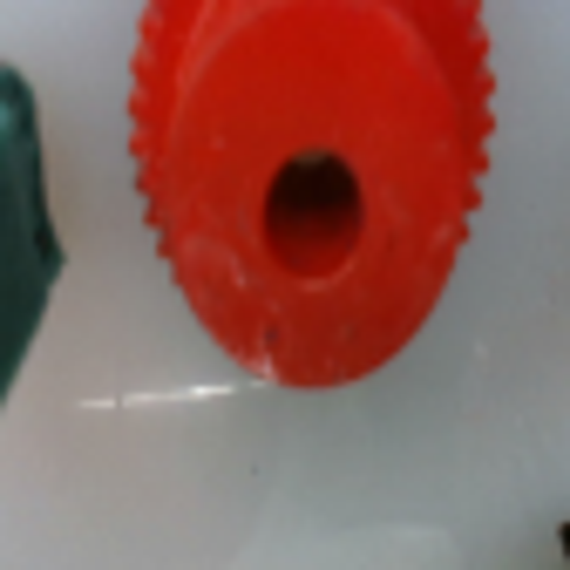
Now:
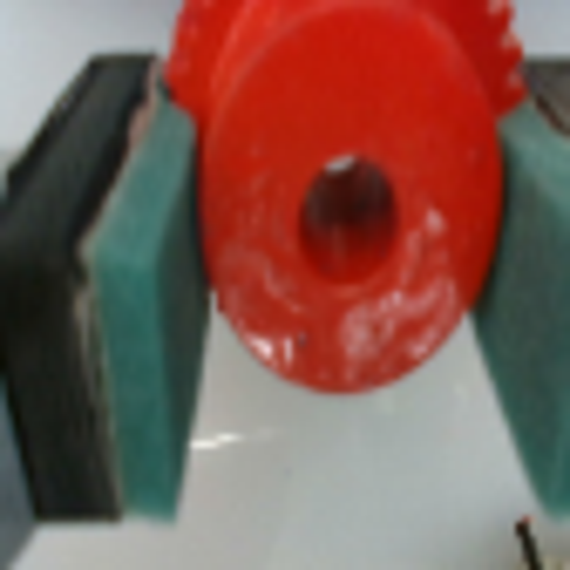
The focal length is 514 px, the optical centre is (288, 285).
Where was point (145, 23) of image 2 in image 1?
[77, 11]
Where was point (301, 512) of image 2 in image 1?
[230, 525]
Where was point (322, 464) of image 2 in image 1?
[249, 476]
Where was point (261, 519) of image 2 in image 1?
[188, 527]
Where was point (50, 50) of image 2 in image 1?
out of view
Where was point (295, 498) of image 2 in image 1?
[222, 510]
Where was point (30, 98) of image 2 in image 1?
out of view
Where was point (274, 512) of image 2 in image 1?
[202, 522]
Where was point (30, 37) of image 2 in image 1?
out of view
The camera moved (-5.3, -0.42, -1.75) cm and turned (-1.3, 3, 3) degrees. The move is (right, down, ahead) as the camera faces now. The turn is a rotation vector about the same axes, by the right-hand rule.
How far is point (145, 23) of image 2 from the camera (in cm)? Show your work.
Match in image 1: (77, 11)
Lens distortion: too large to triangulate
Depth ≈ 23.9 cm
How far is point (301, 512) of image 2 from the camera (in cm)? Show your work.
Match in image 1: (230, 525)
Lens distortion: too large to triangulate
Depth ≈ 31.7 cm
